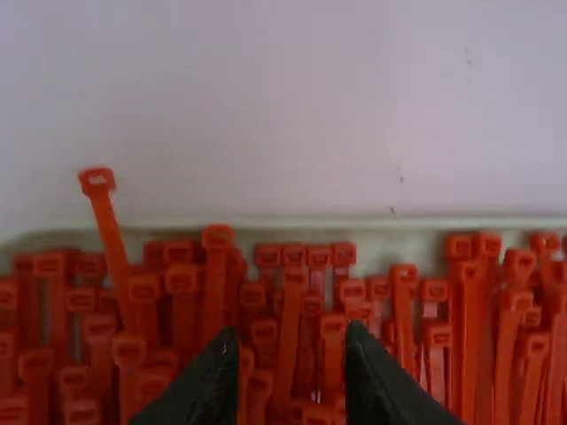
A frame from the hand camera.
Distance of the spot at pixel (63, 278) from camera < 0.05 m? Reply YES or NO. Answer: NO
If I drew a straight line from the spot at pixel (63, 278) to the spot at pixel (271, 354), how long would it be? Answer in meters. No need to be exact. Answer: Straight line: 0.07 m.
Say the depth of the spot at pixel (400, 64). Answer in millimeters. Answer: Estimated at 146 mm.
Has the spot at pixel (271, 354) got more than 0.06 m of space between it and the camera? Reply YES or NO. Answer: YES
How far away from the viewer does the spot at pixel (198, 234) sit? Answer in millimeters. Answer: It's roughly 120 mm from the lens.
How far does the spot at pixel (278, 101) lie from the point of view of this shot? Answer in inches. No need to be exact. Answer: Approximately 5 in.
